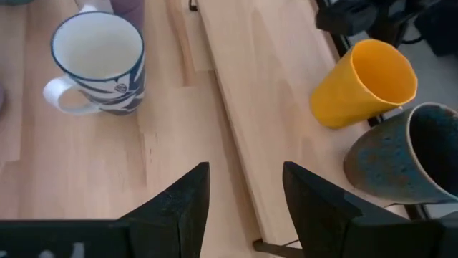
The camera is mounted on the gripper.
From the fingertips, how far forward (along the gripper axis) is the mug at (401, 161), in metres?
The axial distance from the jaws to the mug at (401, 161) is 0.100 m.

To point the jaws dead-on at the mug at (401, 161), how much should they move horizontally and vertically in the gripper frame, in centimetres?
Aligning the claw with the mug at (401, 161) in the tool frame takes 15.6 cm to the right and 4.9 cm down.

